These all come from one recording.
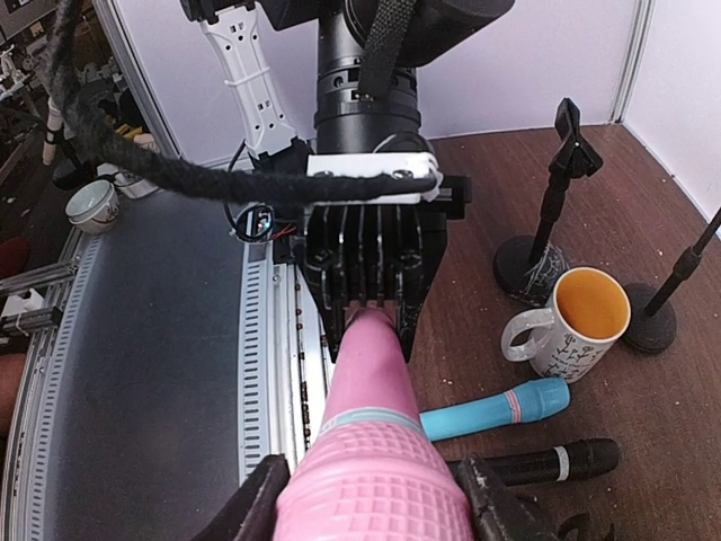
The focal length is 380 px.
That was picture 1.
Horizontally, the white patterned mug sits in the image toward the right.
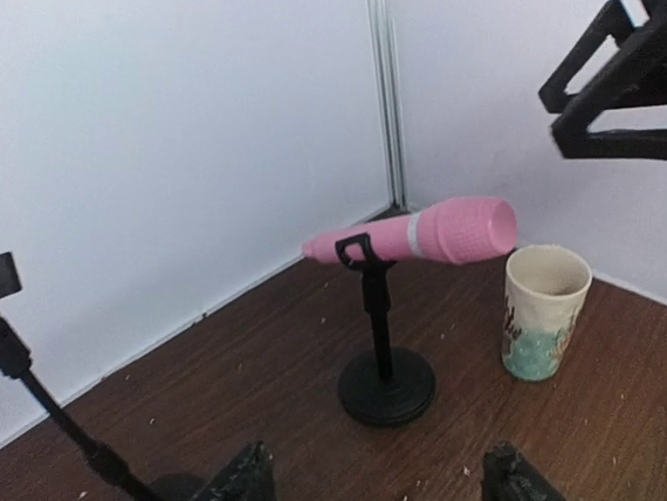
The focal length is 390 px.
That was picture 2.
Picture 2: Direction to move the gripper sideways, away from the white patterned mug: left.
